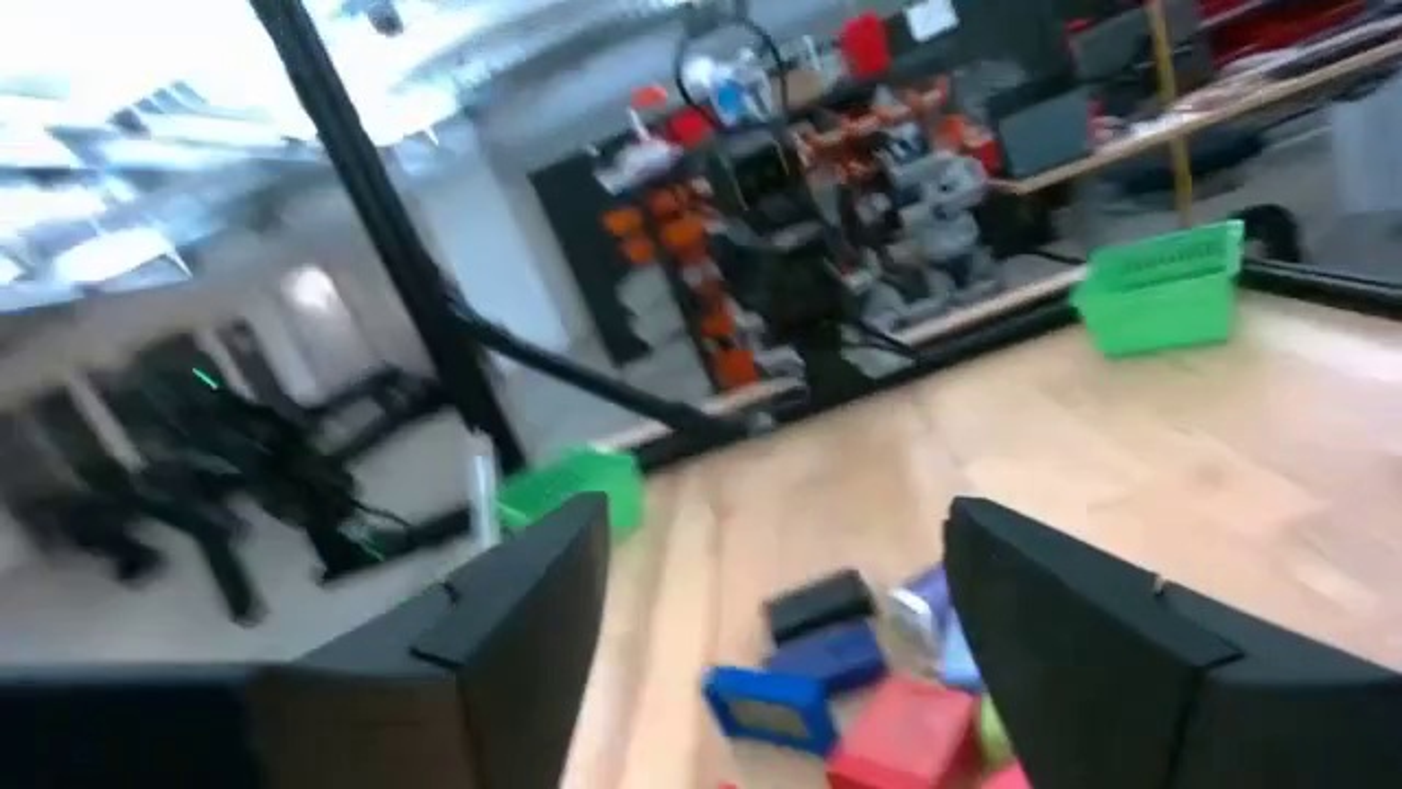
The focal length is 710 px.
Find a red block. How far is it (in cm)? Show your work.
Position in the image: (908, 748)
Endpoints: (848, 733), (973, 733)
Span in pixels = 973 - 848 = 125 px
Real span ~ 4.9 cm
Depth = focal length * real span / span in pixels = 710 * 4.9 / 125 = 27.8 cm
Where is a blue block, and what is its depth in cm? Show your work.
Position in the image: (767, 704)
Endpoints: (706, 694), (833, 721)
Span in pixels = sqrt((833 - 706)**2 + (721 - 694)**2) = 130 px
Real span ~ 6.3 cm
Depth = focal length * real span / span in pixels = 710 * 6.3 / 130 = 34.4 cm
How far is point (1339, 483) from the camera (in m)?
0.354
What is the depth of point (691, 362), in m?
3.019
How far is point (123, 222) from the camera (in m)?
2.936
